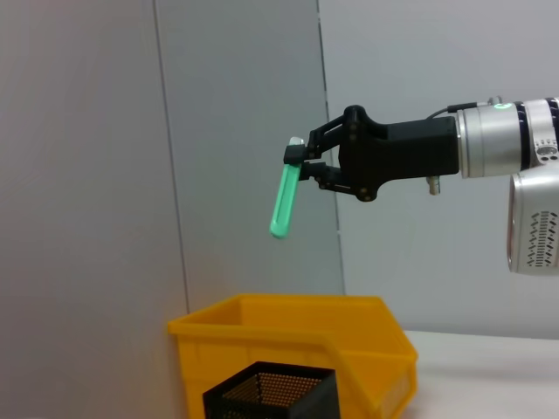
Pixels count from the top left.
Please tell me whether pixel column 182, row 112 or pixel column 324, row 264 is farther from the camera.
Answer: Pixel column 324, row 264.
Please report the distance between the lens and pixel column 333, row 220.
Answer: 89.8 cm.
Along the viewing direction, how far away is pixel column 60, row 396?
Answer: 44.4 cm.
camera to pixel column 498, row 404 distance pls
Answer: 55.9 cm.
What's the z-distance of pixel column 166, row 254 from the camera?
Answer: 55.5 cm.
